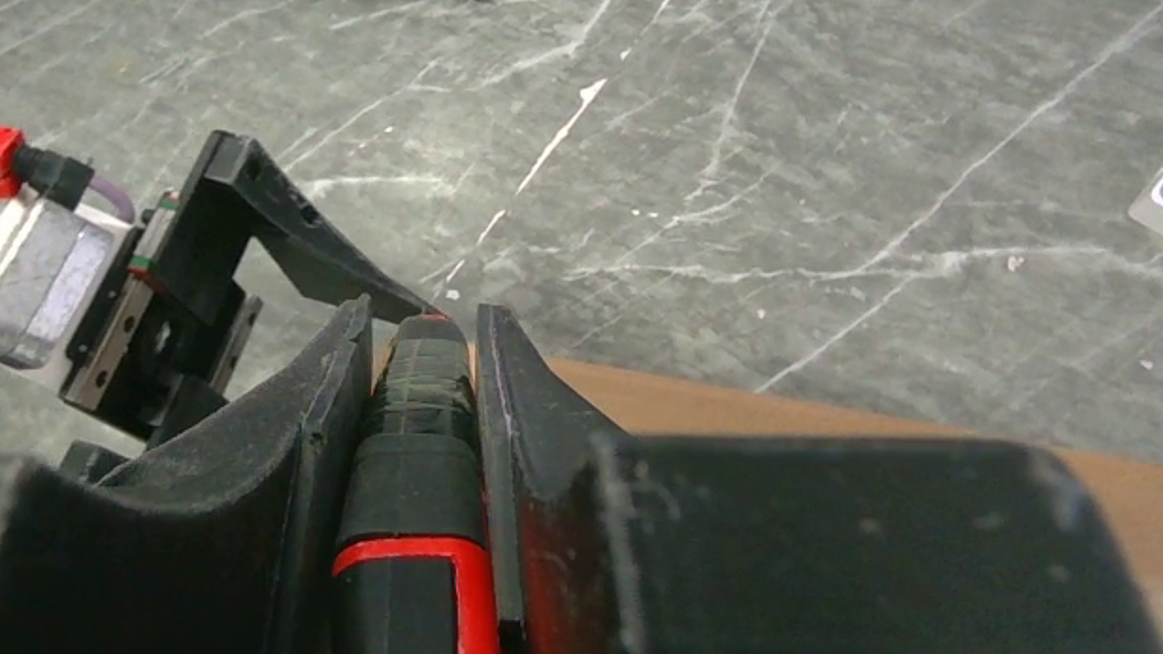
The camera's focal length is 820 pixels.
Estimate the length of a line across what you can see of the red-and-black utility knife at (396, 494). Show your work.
Real size ≈ 1.6 cm
Edge pixels: (347, 494), (481, 494)
Size in the image = 481 - 347 = 134 px
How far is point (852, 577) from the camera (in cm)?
3.1
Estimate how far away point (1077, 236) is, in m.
0.451
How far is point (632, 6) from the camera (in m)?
0.564
